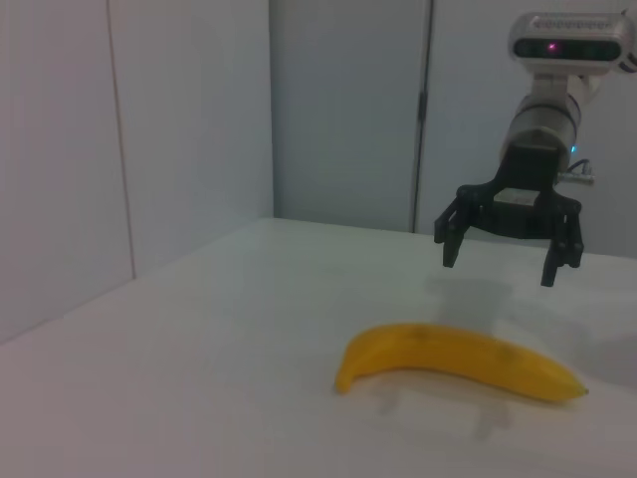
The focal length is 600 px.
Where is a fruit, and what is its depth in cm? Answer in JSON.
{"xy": [460, 361], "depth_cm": 49.9}
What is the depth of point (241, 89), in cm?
87.5
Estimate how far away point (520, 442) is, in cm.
42.0
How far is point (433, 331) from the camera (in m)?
0.52
